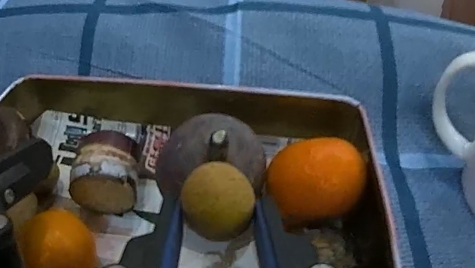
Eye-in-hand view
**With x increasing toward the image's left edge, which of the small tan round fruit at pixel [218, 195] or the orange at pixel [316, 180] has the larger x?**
the small tan round fruit

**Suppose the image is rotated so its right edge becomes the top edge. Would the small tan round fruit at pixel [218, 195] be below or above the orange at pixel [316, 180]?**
below

